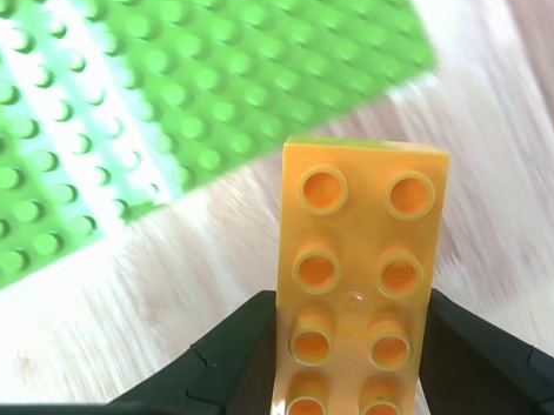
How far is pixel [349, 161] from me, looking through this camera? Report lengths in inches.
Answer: approx. 3.5 inches
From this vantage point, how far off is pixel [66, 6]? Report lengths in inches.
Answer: approx. 8.2 inches
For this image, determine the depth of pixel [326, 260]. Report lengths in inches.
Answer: approx. 3.6 inches
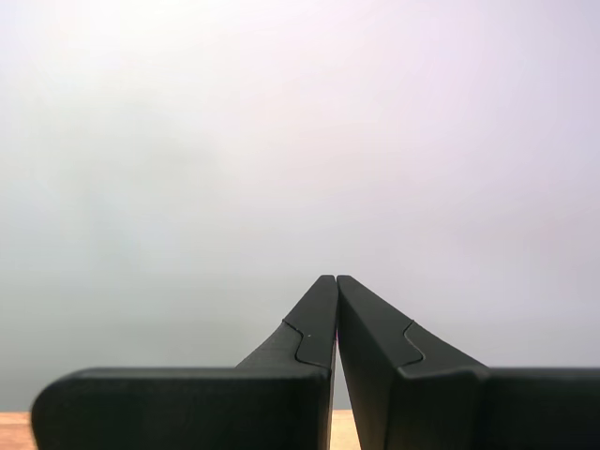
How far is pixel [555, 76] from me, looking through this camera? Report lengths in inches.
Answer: approx. 31.7 inches
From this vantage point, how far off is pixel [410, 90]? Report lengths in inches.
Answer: approx. 32.2 inches
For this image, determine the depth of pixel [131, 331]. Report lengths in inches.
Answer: approx. 38.8 inches
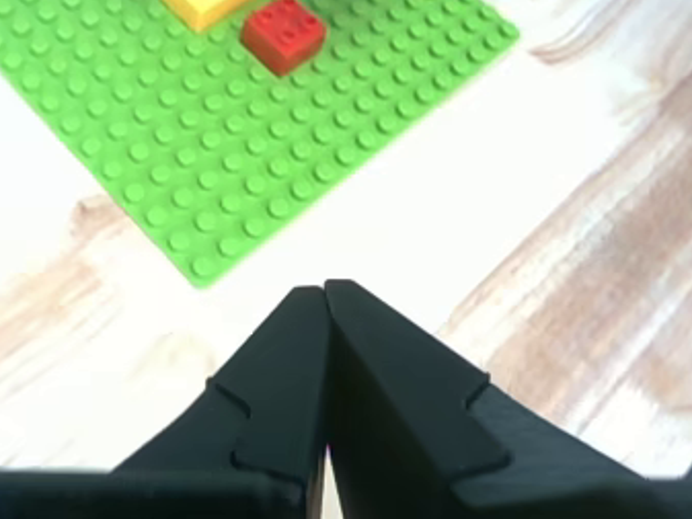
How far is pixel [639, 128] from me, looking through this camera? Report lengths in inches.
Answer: approx. 18.5 inches
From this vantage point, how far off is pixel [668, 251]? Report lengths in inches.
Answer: approx. 17.2 inches
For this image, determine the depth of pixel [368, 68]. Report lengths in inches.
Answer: approx. 17.1 inches
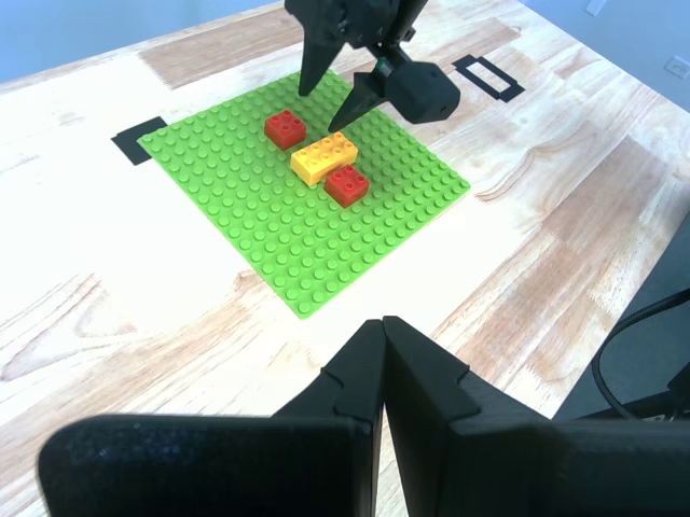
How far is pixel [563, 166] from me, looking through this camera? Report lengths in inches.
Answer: approx. 21.0 inches
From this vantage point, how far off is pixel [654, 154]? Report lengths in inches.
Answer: approx. 23.1 inches
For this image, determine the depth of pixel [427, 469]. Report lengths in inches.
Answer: approx. 2.7 inches
